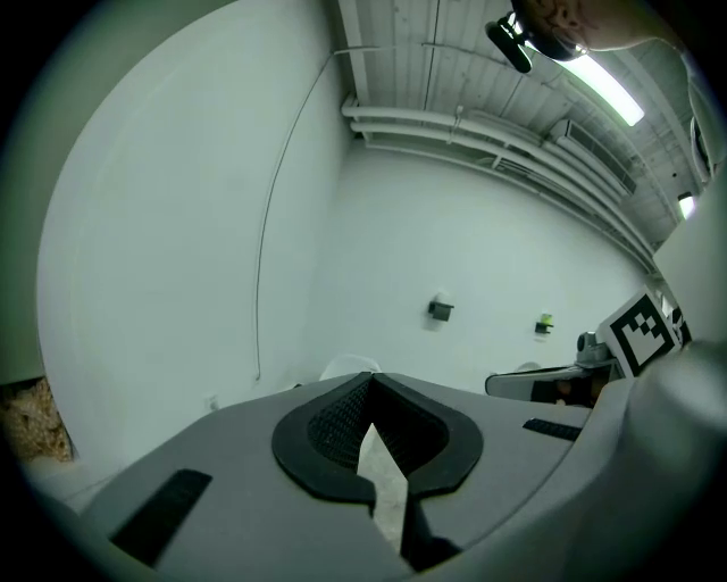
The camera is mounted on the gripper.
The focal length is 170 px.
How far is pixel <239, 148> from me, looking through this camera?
~45.7 centimeters.
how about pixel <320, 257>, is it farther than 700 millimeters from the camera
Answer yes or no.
Yes.
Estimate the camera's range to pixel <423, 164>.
~141.5 centimeters.
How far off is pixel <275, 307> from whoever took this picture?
~97.5 centimeters.
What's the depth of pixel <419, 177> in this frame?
~141.5 centimeters.
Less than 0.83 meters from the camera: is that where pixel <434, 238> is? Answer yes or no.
No.
